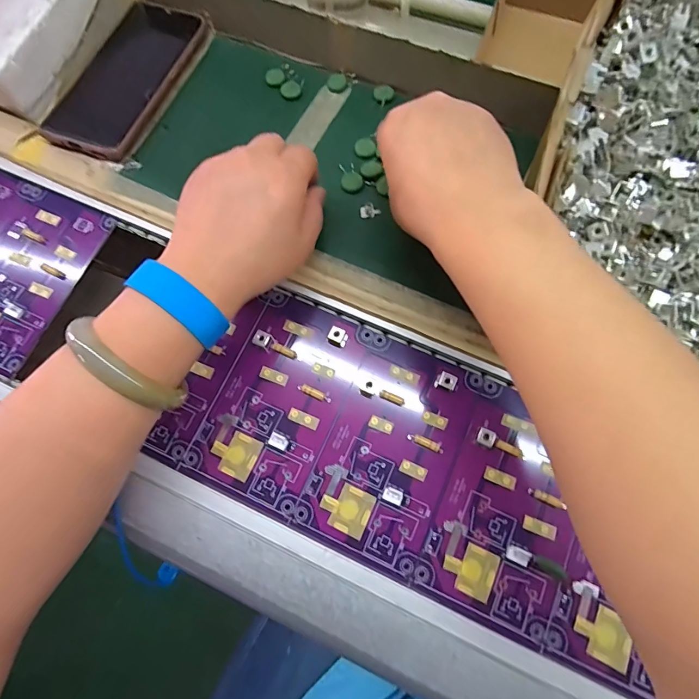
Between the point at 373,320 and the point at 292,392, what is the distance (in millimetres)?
79

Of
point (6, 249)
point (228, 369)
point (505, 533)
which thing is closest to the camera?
point (505, 533)

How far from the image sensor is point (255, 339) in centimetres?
29.1

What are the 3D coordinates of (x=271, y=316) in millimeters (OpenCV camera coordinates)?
(-59, -25, 306)

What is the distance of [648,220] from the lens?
0.867 feet

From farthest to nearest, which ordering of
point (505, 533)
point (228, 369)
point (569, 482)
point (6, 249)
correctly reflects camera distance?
point (6, 249)
point (228, 369)
point (505, 533)
point (569, 482)

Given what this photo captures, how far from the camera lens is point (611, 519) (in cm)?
14.9

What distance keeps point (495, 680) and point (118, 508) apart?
0.801 ft

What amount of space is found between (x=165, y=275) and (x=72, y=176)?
194 mm

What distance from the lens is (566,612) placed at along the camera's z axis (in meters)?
0.25

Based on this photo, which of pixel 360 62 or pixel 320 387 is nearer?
pixel 320 387

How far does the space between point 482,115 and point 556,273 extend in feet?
0.39

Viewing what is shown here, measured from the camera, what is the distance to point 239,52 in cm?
37.8

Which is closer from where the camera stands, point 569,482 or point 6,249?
point 569,482

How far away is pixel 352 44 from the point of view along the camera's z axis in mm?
336

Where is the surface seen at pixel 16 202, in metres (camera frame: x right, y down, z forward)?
(-0.283, -0.125, 0.346)

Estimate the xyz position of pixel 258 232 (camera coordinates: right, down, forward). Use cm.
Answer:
(-5.1, -6.6, 22.9)

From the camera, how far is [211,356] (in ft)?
0.97

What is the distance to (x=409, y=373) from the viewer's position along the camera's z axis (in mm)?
290

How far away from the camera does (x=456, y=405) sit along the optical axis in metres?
0.28

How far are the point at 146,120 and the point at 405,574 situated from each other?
1.318 feet

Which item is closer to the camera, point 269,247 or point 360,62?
point 269,247

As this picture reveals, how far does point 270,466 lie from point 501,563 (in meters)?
0.16
